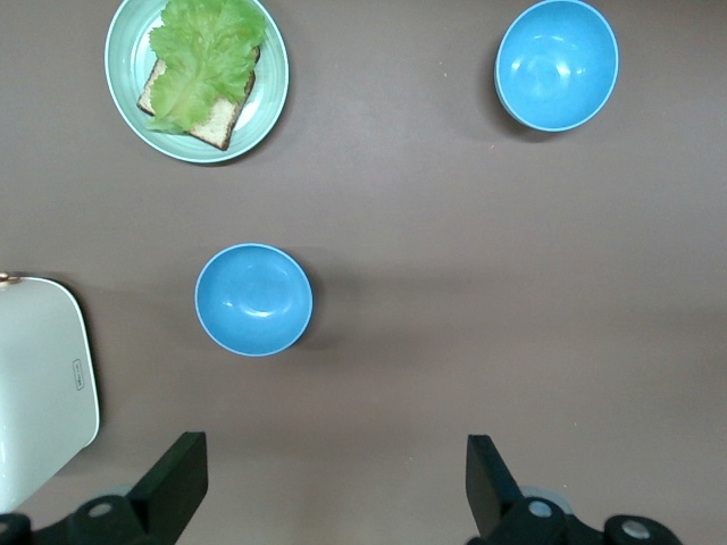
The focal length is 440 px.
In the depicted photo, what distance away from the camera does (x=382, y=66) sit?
510mm

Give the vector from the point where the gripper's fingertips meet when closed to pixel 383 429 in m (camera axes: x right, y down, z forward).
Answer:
(0.033, 0.147, 0.438)

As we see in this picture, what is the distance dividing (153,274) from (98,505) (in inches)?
19.37

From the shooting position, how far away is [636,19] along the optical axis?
51.0 cm

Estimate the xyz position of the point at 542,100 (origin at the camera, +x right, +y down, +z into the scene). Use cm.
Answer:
(20.6, -20.9, 51.5)

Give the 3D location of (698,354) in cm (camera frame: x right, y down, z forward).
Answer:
(45.4, 10.6, 59.9)

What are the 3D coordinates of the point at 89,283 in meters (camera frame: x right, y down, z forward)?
(-0.348, 0.007, 0.547)

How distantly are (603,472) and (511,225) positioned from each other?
39.1 cm

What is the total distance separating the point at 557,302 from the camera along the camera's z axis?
0.575m

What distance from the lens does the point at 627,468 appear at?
63.0 centimetres

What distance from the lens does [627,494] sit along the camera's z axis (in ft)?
2.097

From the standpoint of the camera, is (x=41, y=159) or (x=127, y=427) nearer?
(x=41, y=159)

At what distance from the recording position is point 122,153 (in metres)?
0.517

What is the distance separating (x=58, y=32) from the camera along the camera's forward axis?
489 mm

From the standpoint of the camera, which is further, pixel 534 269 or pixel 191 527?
pixel 191 527

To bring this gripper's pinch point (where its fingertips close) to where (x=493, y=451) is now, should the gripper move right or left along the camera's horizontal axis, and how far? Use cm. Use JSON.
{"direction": "right", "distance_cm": 4.9}

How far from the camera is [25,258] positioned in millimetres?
537

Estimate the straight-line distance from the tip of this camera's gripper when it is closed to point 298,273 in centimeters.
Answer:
37.3

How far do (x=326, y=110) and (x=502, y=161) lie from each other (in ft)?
0.725

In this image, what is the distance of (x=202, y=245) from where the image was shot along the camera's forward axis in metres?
0.543

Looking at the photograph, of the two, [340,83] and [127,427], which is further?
[127,427]

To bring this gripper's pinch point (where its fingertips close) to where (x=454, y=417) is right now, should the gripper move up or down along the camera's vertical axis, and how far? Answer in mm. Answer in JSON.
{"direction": "down", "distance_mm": 130}

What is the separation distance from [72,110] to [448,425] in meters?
0.611

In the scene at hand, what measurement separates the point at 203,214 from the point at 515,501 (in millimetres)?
504

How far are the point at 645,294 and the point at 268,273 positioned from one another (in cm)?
49.1
